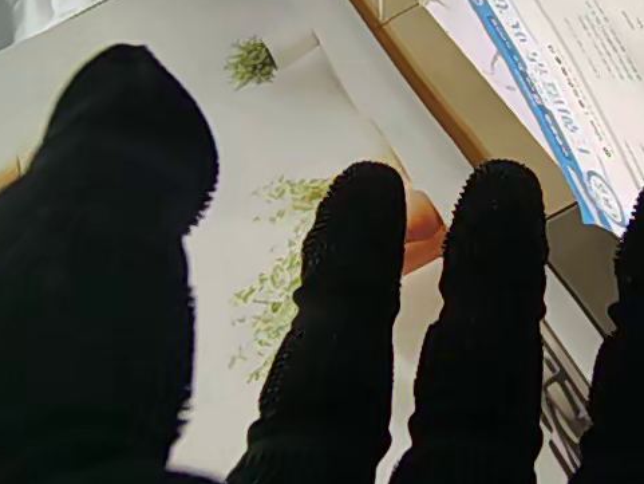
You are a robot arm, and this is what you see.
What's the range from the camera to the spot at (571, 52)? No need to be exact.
About 14 inches
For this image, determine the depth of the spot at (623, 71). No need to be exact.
About 12 inches
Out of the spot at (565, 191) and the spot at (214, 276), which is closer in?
The spot at (565, 191)
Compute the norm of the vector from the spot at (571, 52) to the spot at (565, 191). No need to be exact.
About 14 inches
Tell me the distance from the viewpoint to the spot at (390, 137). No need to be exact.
About 33 inches
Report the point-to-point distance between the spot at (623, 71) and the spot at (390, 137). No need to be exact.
About 21 inches
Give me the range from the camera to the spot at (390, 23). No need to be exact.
About 37 inches
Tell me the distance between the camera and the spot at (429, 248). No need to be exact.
About 29 inches
